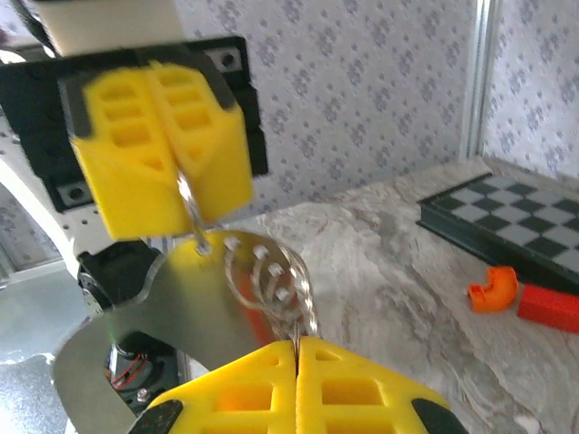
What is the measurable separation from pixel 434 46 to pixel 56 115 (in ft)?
2.64

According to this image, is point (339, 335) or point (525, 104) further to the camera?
point (525, 104)

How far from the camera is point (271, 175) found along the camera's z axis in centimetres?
77.7

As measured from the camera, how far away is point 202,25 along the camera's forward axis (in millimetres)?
620

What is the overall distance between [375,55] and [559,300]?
21.58 inches

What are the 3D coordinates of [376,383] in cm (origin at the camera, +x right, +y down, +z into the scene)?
(1.6, 3.1, 6.9)

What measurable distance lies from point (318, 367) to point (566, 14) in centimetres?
82.8

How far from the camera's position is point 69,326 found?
529 millimetres

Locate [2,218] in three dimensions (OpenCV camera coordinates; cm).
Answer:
(-50.5, 0.3, 65.0)

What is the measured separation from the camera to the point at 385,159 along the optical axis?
2.795ft

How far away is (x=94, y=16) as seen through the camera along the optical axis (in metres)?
0.14

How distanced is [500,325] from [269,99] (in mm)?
532

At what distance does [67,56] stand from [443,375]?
0.41m

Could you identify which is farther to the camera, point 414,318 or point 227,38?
point 414,318

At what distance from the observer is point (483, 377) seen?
1.227ft

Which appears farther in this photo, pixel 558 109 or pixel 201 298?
pixel 558 109

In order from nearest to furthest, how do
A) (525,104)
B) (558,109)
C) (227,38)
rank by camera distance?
(227,38) → (558,109) → (525,104)

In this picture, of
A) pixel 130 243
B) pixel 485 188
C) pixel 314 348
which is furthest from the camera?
pixel 485 188

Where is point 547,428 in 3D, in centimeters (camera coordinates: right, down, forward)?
(22.8, 18.8, 32.4)

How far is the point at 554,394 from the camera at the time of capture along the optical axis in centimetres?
34.8

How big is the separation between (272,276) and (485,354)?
15.13 inches

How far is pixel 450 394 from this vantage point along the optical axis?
363 mm

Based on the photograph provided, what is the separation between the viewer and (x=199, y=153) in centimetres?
10.6
